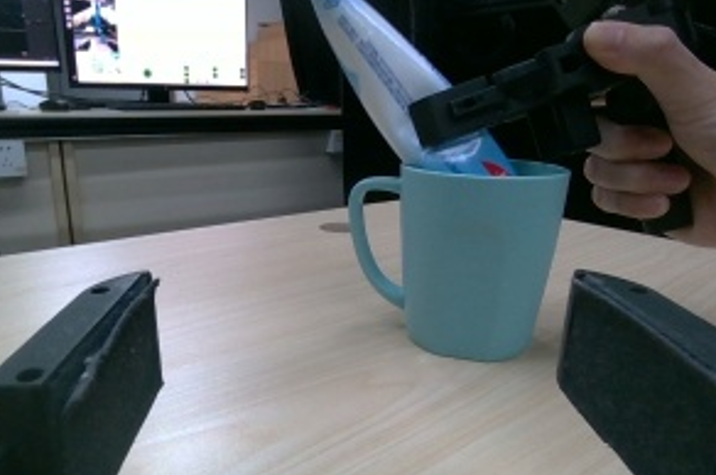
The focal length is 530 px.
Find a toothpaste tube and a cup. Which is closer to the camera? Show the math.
Toothpaste tube: at (391, 77), depth ≈ 28.9 cm
Cup: at (476, 221), depth ≈ 25.9 cm
Compare the depths: 25.9 < 28.9
Closer to the camera: cup
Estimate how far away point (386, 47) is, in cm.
28.8
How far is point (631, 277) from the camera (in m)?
0.43
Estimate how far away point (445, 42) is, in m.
1.34
